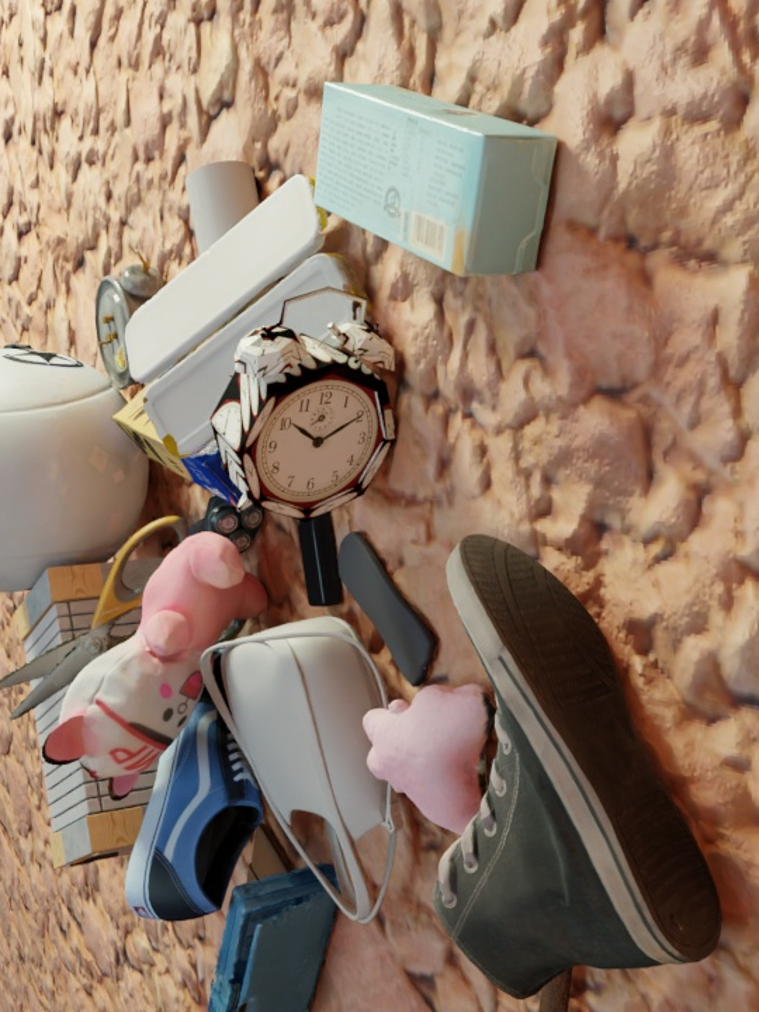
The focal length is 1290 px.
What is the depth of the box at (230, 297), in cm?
91.7
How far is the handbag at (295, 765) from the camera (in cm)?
92.2
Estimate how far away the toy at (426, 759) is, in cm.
80.5
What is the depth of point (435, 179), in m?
0.70
